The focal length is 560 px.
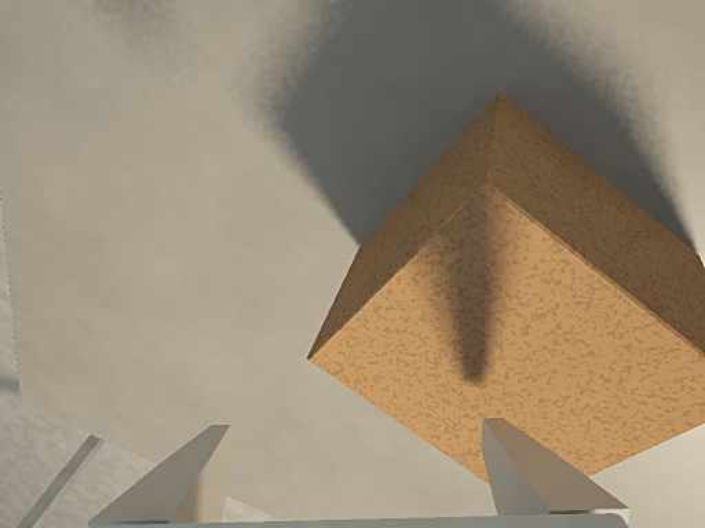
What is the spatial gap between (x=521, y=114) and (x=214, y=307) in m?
0.184

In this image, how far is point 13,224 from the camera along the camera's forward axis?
0.988 feet

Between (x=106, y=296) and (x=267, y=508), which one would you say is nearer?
(x=106, y=296)

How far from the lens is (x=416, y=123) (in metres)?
0.210

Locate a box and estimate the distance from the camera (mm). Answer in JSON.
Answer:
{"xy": [522, 305], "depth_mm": 155}

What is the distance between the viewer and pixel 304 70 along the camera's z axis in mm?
210

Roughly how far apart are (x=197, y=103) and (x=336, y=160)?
0.205 feet

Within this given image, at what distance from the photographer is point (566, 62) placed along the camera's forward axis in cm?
18.5

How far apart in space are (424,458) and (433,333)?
0.579 feet

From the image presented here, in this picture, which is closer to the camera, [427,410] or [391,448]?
[427,410]

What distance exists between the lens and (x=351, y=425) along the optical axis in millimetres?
321

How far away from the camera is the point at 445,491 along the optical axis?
13.07 inches

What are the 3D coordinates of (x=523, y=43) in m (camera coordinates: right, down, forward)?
(0.057, -0.074, 0.185)

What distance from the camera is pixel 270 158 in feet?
0.773

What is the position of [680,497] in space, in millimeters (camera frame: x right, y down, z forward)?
(167, 119, 283)

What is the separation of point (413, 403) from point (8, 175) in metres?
0.234

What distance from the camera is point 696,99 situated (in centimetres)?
18.1

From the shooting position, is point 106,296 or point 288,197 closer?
point 288,197
